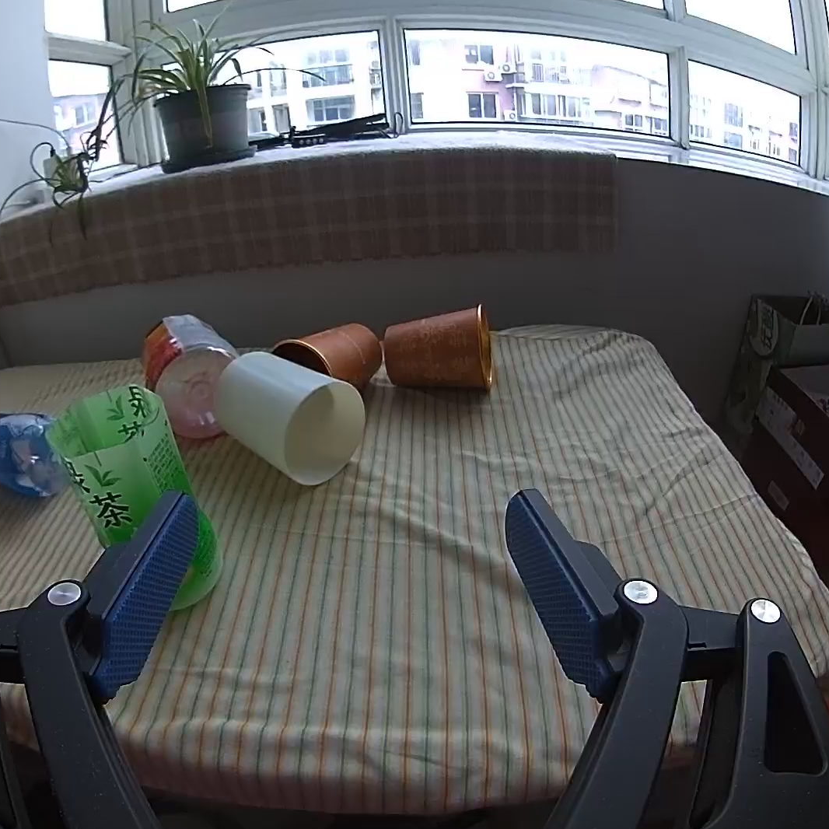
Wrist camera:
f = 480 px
Prompt: Which way, left or right, should the green cup @ x=104, y=452 be dragged across the image to reach the white cup @ x=324, y=431? Return JSON.
Response: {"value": "right"}

Prompt: Depth from the camera, the white cup @ x=324, y=431 as reference: is the green cup @ x=104, y=452 farther or closer? Return JSON.
Response: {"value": "closer"}

Prompt: The white cup @ x=324, y=431 narrower than 6 inches? Return JSON.
Response: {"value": true}

